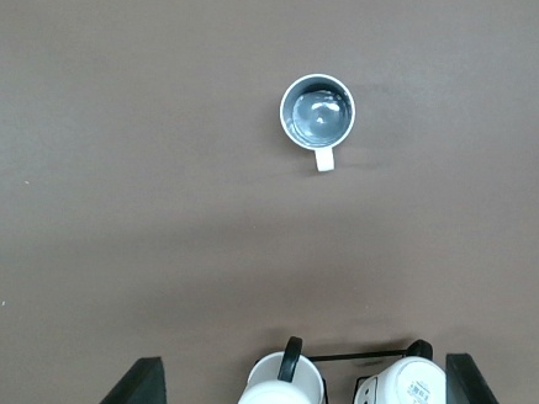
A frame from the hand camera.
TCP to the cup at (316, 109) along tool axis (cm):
43.5
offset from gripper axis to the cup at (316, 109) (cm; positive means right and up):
(-1.1, 11.0)
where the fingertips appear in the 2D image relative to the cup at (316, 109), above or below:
below
